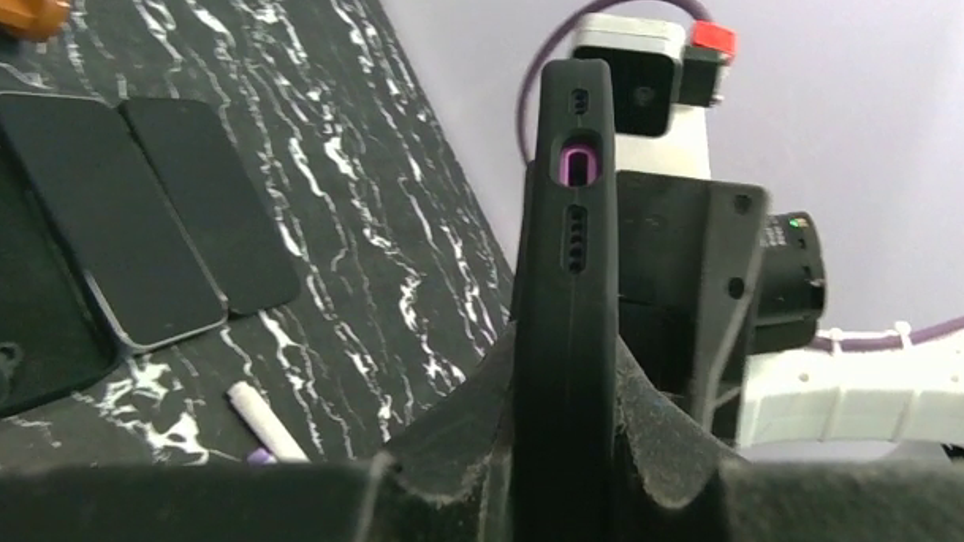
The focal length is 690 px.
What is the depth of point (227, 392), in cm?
38.2
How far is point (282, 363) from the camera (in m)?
0.43
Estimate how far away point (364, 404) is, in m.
0.48
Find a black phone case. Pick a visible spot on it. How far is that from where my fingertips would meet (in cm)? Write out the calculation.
Where the fingertips would meet: pixel (565, 341), depth: about 14.9 cm
Black phone case: pixel (217, 202), depth: about 43.1 cm
Ahead = object depth - fingertip depth = 43.1 - 14.9 = 28.2 cm
Right of the fingertips: about -22.5 cm
Down from the fingertips: about -5.4 cm
Total distance = sqrt(ahead^2 + right^2 + down^2) = sqrt(28.2^2 + (-22.5)^2 + (-5.4)^2) = 36.5 cm
